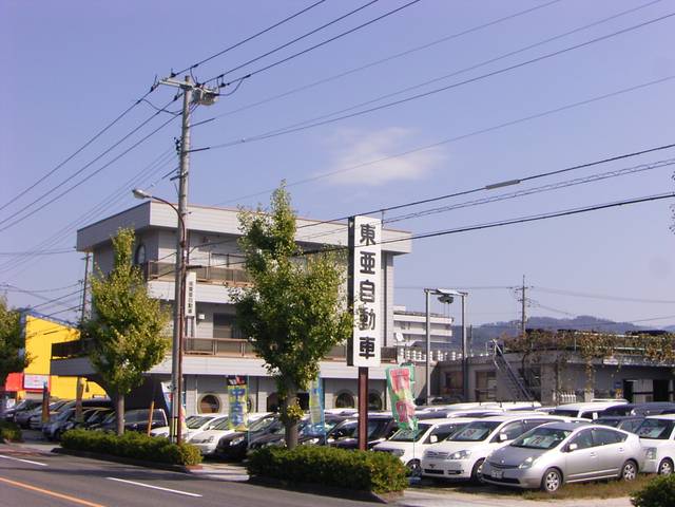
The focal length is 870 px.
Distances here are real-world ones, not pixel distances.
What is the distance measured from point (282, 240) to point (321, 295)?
202 centimetres

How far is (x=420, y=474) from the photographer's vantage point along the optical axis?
74.3 ft

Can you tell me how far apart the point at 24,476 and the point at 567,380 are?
2830cm

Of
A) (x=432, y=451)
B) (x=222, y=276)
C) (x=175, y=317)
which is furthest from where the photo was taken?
(x=222, y=276)

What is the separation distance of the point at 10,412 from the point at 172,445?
34.3 metres

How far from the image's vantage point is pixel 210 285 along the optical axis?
140 feet

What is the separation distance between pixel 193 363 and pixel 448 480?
68.8 feet

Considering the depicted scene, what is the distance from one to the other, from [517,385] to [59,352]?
24438 millimetres

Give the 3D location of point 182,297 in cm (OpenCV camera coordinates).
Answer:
(-502, 142, 2822)

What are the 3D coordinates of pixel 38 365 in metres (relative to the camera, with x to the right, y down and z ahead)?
(-26.68, 10.02, 77.44)

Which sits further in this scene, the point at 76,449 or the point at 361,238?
the point at 76,449

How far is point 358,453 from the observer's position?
65.3 feet

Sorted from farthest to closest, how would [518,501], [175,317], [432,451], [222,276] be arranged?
[222,276] → [175,317] → [432,451] → [518,501]

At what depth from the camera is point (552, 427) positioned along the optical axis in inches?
818

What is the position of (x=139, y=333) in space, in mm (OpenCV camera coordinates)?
(-7428, 2991, 32594)

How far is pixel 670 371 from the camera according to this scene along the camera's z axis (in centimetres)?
4428

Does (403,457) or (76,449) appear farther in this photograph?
(76,449)

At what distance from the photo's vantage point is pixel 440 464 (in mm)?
21531

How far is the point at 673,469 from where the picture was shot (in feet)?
71.8

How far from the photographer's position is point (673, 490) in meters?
14.1

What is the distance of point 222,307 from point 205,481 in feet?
71.1

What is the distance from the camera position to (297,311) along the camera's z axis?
22453 millimetres

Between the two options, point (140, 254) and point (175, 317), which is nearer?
point (175, 317)
